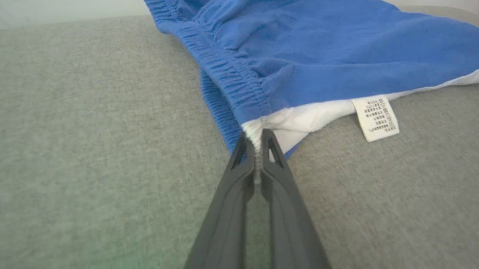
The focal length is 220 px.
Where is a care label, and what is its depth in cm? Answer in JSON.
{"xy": [377, 119], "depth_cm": 14.1}
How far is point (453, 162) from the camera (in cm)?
13.8
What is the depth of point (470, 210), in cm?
11.8
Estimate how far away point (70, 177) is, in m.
0.095
